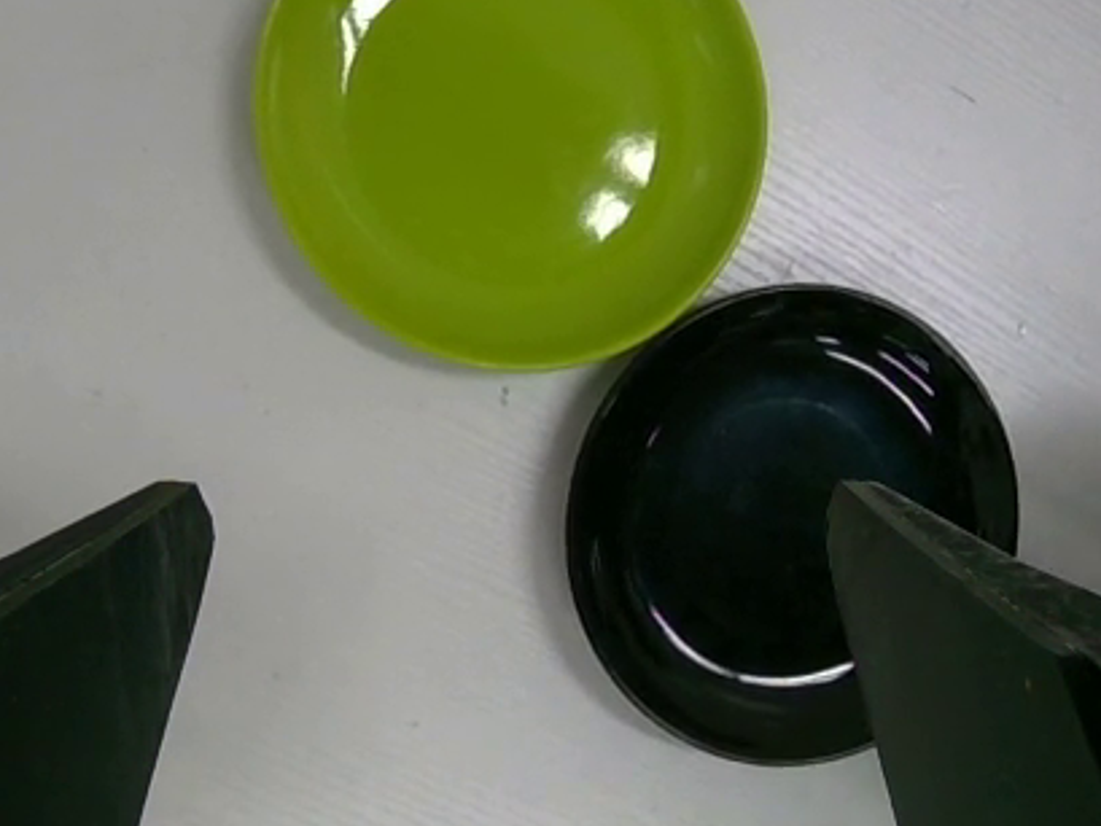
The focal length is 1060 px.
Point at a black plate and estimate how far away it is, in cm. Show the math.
Location: (782, 394)
Edge pixels: (636, 701), (922, 324)
Span in the image = sqrt((922 - 636)^2 + (701 - 324)^2) = 473 px
Real span: about 14.7 cm
Depth = focal length * real span / span in the image = 1060 * 14.7 / 473 = 32.9 cm
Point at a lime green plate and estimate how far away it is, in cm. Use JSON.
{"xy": [512, 98], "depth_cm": 31.2}
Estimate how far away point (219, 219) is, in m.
0.300
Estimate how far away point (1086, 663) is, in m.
0.082
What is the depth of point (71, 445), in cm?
29.5
